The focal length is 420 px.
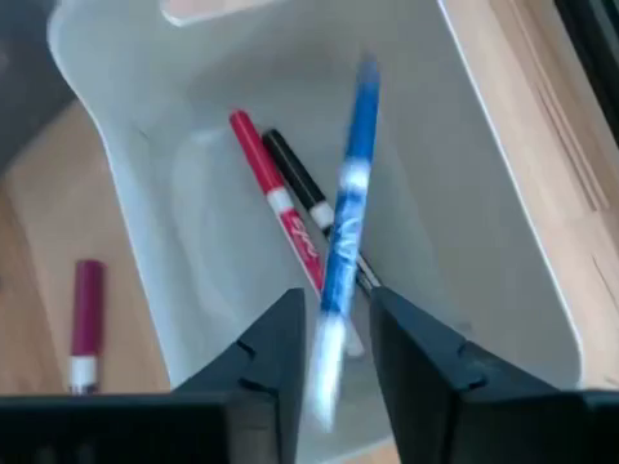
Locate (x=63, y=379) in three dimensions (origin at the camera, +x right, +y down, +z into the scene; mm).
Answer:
(-117, 70, 196)

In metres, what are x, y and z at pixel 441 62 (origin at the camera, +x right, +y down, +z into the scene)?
(0.048, -0.062, 0.153)

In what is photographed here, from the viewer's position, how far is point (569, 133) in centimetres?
22.1

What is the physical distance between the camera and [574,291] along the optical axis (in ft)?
0.69

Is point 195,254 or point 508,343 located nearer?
point 508,343

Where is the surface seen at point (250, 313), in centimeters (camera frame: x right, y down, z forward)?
(-2.8, 3.9, 20.0)

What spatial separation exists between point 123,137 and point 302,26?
94mm

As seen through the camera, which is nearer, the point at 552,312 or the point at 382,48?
the point at 552,312

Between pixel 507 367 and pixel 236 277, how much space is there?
0.15 meters

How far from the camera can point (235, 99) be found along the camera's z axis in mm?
216

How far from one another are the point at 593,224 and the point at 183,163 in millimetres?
210

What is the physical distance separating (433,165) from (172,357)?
13.6 centimetres

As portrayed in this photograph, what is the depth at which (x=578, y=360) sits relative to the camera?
131mm

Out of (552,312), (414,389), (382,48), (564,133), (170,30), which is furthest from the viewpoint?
(564,133)

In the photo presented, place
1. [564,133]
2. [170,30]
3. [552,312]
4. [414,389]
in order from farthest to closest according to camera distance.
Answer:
1. [564,133]
2. [170,30]
3. [552,312]
4. [414,389]

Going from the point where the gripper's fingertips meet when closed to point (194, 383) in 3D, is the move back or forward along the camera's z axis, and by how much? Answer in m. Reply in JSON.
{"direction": "back", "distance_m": 0.049}

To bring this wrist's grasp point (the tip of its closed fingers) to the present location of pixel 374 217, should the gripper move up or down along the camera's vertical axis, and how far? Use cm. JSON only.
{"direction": "up", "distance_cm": 2.6}

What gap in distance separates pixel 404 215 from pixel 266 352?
0.15 metres

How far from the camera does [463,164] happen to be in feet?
0.54

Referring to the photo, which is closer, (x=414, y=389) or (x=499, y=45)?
(x=414, y=389)

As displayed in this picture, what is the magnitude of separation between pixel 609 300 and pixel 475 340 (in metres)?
0.07

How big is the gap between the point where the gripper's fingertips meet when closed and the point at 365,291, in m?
0.09

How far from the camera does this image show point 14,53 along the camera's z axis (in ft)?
0.54

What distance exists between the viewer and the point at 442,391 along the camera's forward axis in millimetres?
63

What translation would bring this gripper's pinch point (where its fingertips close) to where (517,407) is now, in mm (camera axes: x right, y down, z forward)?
(14, 1, -64)

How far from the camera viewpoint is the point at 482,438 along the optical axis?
53mm

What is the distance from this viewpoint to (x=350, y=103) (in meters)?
0.22
